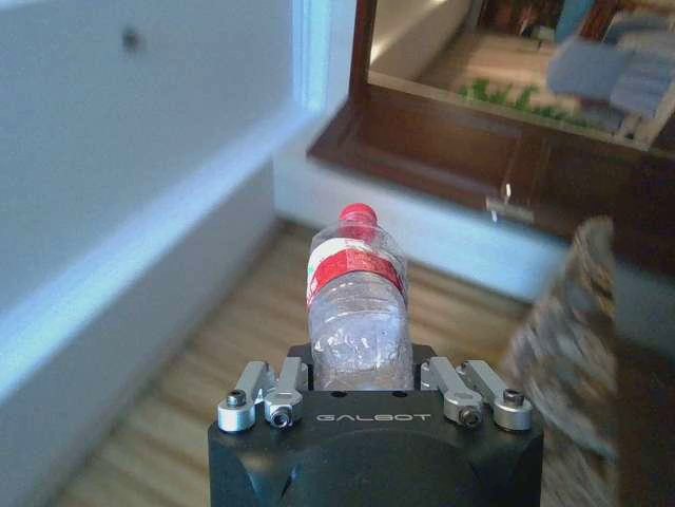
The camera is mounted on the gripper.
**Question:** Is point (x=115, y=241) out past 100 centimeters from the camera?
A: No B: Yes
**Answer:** B

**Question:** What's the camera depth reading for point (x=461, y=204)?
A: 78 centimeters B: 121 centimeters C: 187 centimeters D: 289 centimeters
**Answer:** C

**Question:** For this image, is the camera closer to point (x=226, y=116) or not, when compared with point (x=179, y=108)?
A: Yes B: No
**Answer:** B

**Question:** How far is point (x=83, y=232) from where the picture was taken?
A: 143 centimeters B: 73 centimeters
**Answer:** A

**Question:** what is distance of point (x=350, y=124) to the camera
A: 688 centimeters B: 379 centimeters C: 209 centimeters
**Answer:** C

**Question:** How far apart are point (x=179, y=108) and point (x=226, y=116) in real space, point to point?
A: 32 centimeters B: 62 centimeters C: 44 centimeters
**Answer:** A

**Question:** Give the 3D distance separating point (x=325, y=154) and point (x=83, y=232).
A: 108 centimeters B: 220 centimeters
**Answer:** A

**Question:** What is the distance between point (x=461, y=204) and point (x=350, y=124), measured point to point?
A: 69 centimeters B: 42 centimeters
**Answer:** A

